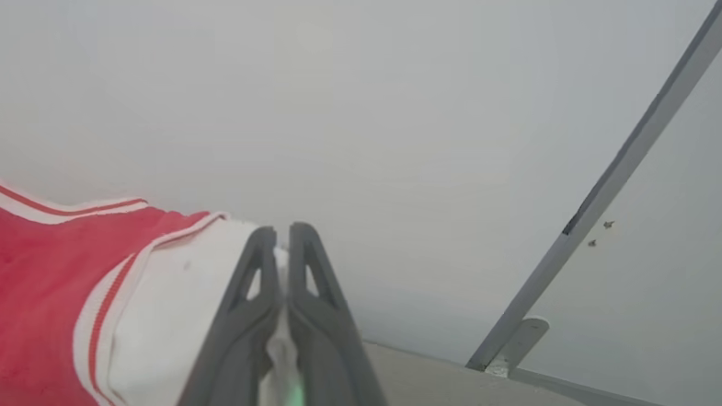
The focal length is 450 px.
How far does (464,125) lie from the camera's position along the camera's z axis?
53.7 centimetres

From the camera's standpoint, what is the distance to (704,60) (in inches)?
19.11

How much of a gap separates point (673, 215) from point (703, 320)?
23.4cm

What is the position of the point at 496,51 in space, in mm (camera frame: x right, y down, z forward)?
(133, -152, 475)

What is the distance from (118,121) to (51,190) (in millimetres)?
204

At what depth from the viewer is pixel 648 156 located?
58.1 centimetres

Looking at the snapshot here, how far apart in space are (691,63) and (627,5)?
0.10 meters

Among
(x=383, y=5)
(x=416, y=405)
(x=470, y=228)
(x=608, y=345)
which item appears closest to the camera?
(x=383, y=5)

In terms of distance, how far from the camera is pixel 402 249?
672mm

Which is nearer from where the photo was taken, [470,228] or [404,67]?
[404,67]

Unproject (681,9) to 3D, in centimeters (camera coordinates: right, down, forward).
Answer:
(28.7, -17.5, 44.6)

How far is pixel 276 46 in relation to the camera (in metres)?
0.47

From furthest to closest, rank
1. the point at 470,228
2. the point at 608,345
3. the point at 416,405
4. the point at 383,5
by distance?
the point at 608,345 → the point at 470,228 → the point at 416,405 → the point at 383,5

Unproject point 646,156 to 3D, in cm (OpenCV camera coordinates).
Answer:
(32.1, -5.5, 58.1)

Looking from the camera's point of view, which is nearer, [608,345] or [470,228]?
[470,228]

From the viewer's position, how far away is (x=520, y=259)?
0.67 metres

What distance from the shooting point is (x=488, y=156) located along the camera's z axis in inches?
22.19

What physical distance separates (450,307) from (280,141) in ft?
1.23

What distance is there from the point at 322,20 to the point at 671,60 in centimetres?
33.9

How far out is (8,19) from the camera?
1.475ft

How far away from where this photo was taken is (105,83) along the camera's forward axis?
1.661ft

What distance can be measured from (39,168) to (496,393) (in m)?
0.68
